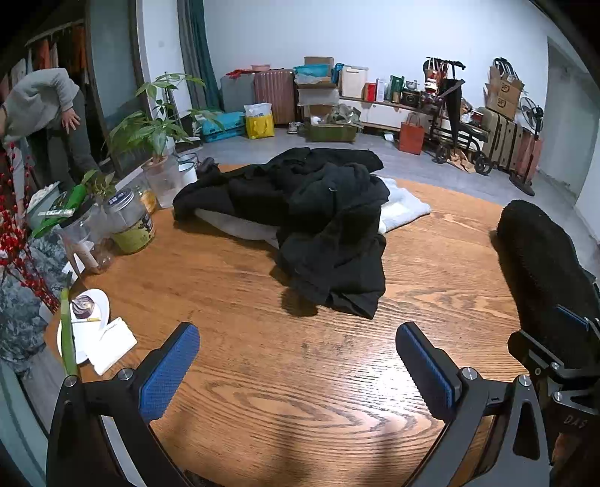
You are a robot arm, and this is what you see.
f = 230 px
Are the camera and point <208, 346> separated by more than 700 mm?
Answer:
no
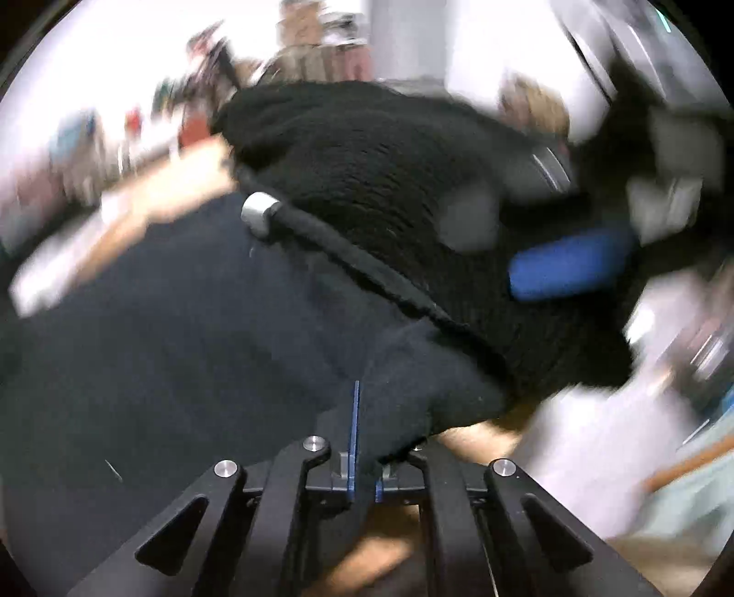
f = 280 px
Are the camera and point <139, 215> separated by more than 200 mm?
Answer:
yes
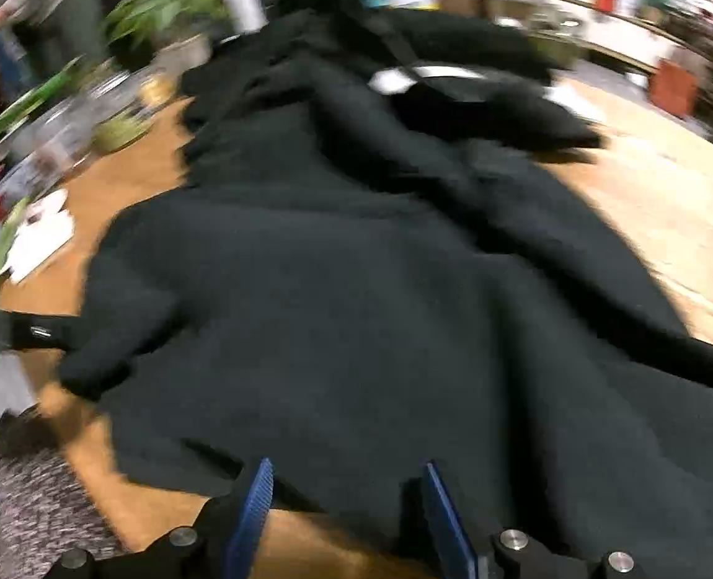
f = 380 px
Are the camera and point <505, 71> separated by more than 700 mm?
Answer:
no
